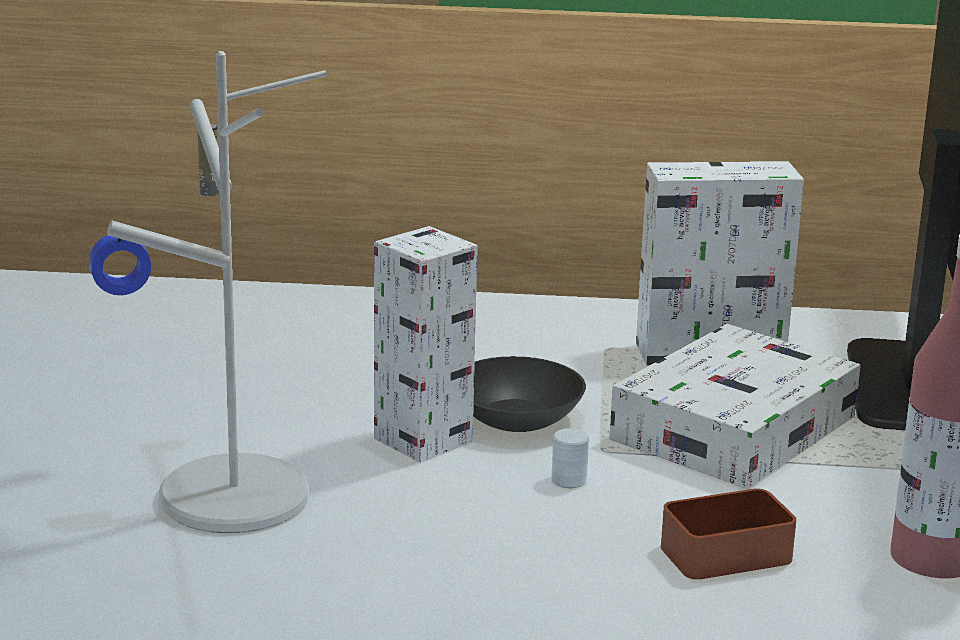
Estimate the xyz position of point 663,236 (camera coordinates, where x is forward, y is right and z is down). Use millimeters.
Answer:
(1910, 195, -89)

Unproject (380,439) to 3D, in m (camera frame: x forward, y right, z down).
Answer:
(1.779, -0.098, 0.118)

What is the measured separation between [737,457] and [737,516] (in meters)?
0.091

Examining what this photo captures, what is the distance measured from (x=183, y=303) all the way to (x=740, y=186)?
2.187 feet

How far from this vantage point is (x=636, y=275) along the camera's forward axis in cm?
230.3

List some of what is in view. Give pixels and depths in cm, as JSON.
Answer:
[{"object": "cylinder", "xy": [570, 458], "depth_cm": 168.7}]

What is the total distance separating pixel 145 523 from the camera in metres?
1.619

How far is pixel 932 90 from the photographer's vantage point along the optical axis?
6.775 feet

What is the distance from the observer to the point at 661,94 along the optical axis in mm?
2210

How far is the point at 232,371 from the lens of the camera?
1.613 metres

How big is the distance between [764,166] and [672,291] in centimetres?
16.7

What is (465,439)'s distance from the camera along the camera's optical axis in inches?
69.96

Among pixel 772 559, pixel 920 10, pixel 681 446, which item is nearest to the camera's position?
pixel 772 559

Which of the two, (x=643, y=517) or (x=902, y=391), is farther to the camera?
(x=902, y=391)

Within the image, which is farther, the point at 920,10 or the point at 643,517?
the point at 920,10

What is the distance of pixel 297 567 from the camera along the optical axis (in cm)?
155.4

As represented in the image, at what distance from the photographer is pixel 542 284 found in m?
2.316

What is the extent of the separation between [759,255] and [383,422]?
1.507 feet
